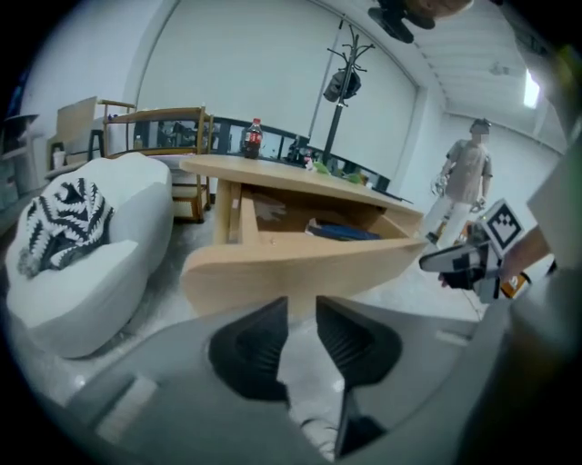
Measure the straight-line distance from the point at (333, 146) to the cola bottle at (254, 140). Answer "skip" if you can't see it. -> 1.28 m
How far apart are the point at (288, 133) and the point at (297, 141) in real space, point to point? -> 0.14 m
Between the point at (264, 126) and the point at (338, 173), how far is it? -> 1.14 m
